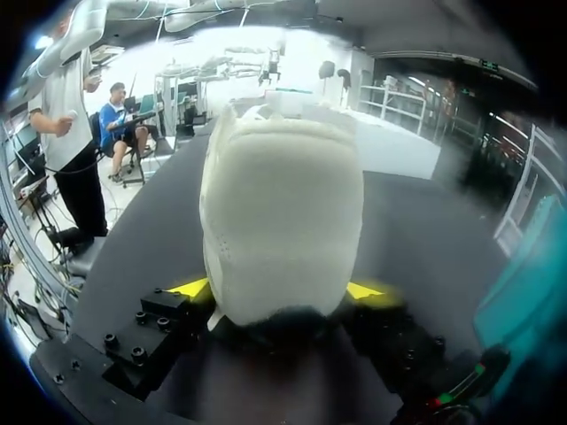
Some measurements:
Prompt: Does pixel [414, 174] or pixel [182, 92] sit farther from the camera?
Response: Pixel [182, 92] is the farther one.

Prompt: Which one is more distant from the lens: pixel [381, 93] or pixel [398, 160]?
Response: Pixel [381, 93] is further.

Prompt: From pixel [381, 93], how far is pixel [257, 239]?
Response: Best guess: 483.1 cm.

Prompt: Please estimate how far pixel [398, 160] lies from pixel [382, 107].
Response: ~411.6 cm

Prompt: How far away does pixel [257, 239] sit from the point where this was shot?
Response: 6.4 cm from the camera.

Prompt: Find which of pixel [382, 107] and pixel [309, 289] lies farther from the camera.
Response: The more distant is pixel [382, 107].

Prompt: From pixel [414, 174], how far is pixel [182, 92]?
Response: The distance is about 379.8 cm.

